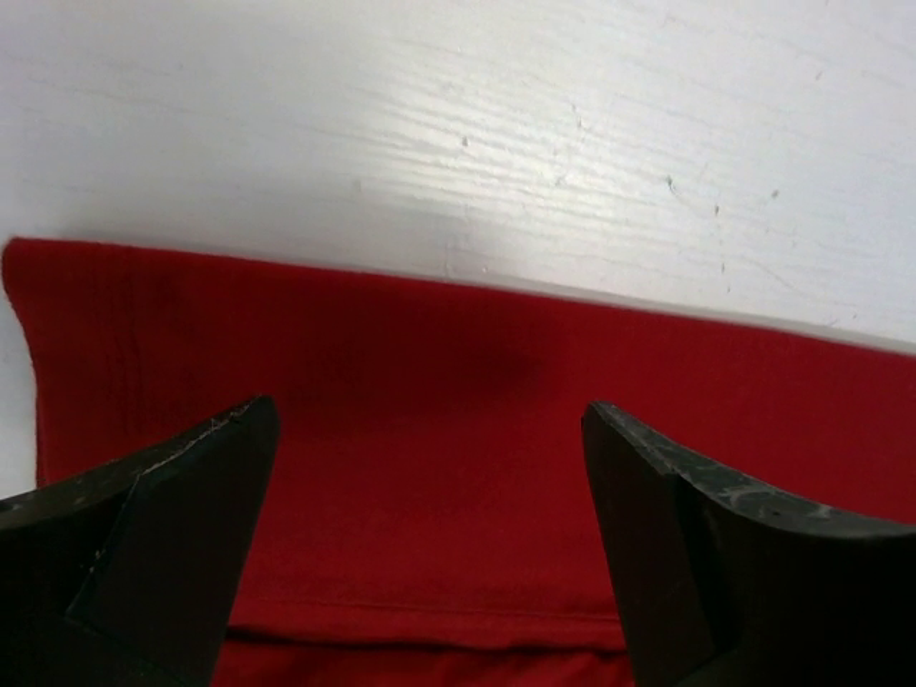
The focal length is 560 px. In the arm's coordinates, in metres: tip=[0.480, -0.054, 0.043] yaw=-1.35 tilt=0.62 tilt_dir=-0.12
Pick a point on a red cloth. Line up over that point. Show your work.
Red cloth: at (427, 521)
Going straight down, the gripper lands at: (414, 385)
Gap right in the picture: about 0.003 m
Gap up in the picture: about -0.049 m
Picture right, in the arm's axes = (cos(yaw), sin(yaw)) = (cos(-1.35), sin(-1.35)) = (0.219, -0.976)
Picture up, in the arm's axes = (-sin(yaw), cos(yaw)) = (0.976, 0.219)
Move = gap right * picture right + gap up * picture up = 0.003 * (0.219, -0.976) + (-0.049) * (0.976, 0.219) = (-0.047, -0.014) m
Target = tip + move = (0.480, -0.054) + (-0.047, -0.014) = (0.433, -0.068) m
Length of the move = sqrt((-0.047)^2 + (-0.014)^2) = 0.049 m
Lined up before moving (within 0.02 m)? 0.049 >= 0.02, so no
